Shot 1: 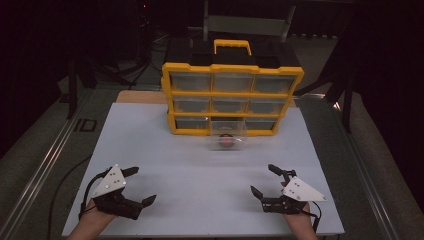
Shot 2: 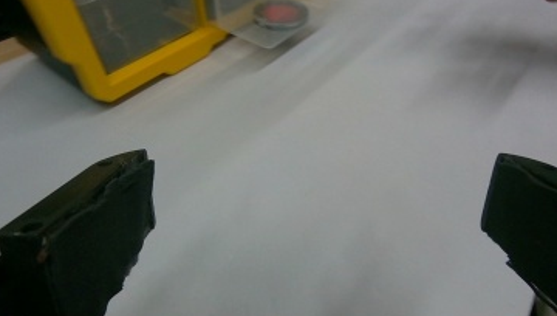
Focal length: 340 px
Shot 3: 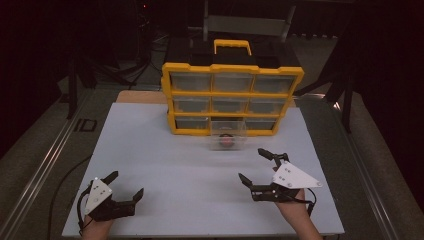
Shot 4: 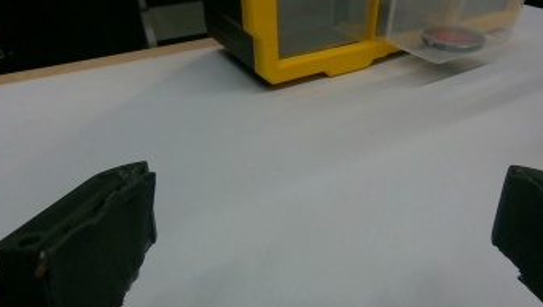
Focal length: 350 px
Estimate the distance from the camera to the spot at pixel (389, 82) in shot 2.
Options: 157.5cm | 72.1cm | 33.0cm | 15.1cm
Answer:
33.0cm
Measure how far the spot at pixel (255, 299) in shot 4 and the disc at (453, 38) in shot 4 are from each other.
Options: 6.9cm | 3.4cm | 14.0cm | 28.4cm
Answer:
28.4cm
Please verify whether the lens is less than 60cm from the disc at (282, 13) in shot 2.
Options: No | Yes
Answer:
Yes
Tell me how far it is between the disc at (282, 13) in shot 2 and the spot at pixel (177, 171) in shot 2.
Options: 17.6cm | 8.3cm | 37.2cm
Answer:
17.6cm
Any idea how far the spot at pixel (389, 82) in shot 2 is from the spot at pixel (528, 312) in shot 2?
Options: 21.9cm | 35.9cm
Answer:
21.9cm
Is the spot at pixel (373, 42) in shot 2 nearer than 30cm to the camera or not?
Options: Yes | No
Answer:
No
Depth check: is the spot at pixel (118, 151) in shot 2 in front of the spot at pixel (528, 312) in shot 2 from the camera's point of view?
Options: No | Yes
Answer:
No
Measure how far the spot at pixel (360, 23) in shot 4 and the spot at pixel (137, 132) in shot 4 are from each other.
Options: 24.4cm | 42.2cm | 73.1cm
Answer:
24.4cm
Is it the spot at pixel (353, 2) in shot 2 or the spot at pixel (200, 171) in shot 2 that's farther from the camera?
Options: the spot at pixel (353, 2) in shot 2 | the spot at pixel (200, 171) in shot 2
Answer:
the spot at pixel (353, 2) in shot 2
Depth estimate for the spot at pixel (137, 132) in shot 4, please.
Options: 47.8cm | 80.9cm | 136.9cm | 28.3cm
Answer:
28.3cm
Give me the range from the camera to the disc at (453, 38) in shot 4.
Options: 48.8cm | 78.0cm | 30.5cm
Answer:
30.5cm
